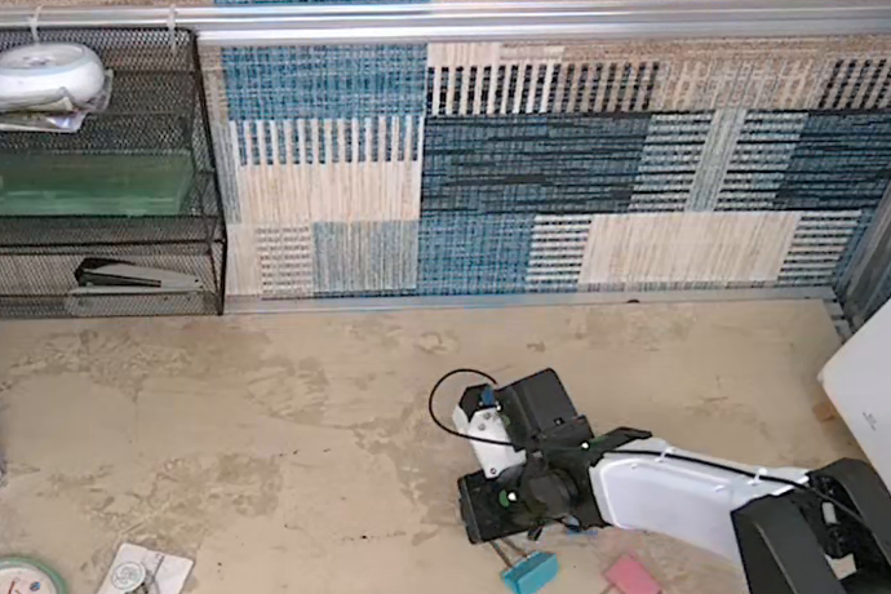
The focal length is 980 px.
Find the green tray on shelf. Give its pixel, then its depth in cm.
(83, 180), 98.7 cm
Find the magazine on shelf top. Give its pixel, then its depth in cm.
(54, 94), 80.7 cm
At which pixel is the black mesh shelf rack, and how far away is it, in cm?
(25, 169), 109.7 cm
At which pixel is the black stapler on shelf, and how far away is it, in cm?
(92, 270), 111.9 cm
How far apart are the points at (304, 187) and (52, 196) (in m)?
0.302
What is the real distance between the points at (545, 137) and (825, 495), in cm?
61.0
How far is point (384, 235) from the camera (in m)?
1.199
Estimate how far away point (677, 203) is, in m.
1.170
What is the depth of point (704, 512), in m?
0.640
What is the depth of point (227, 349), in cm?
119.3
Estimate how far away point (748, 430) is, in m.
1.127
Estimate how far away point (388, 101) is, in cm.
105.7
